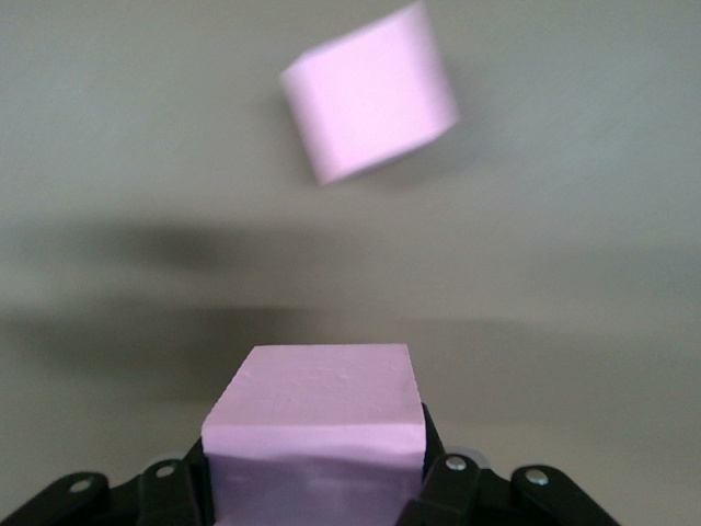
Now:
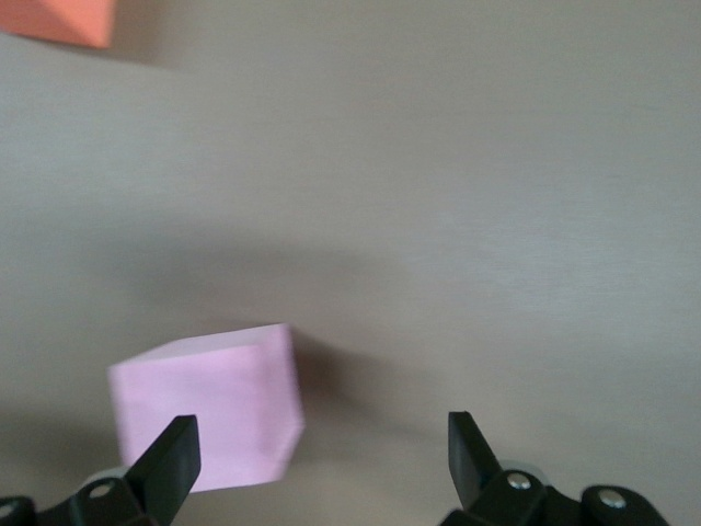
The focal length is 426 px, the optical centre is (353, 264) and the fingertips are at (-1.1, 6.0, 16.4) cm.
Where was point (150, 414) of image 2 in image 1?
[339, 99]
